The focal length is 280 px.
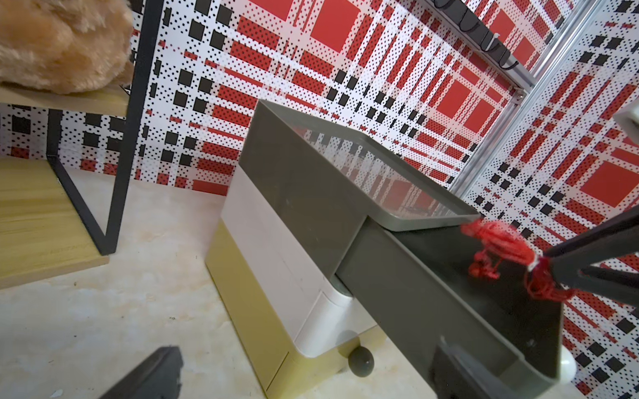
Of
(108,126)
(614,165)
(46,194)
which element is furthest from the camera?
(614,165)

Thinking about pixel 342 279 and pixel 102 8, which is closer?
pixel 102 8

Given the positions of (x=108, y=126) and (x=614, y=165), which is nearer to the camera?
(x=108, y=126)

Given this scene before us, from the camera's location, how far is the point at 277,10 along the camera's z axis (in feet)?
1.418

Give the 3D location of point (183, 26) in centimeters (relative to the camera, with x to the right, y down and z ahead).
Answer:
(-19.7, -23.4, 39.5)

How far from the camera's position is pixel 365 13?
0.488 metres

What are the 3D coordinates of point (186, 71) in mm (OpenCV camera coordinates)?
(-208, -188, 428)

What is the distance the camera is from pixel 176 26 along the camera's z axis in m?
0.391

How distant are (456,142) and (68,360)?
83.9 cm

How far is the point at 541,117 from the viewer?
0.728 metres

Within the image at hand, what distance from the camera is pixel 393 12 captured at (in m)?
0.508

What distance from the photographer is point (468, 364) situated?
82 millimetres

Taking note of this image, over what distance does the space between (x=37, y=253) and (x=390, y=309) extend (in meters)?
0.337

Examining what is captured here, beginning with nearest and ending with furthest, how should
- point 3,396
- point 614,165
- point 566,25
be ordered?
1. point 3,396
2. point 614,165
3. point 566,25

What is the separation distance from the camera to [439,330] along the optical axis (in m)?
0.166

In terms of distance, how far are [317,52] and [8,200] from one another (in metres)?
0.466

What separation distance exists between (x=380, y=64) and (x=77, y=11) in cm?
50.6

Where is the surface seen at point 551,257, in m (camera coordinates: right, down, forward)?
(0.186, 0.044, 0.234)

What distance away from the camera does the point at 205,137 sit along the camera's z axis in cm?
49.7

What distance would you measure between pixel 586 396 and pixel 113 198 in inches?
32.55

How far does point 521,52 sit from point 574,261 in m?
0.650

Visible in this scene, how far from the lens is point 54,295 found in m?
0.250

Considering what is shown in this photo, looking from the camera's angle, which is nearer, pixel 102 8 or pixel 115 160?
pixel 102 8
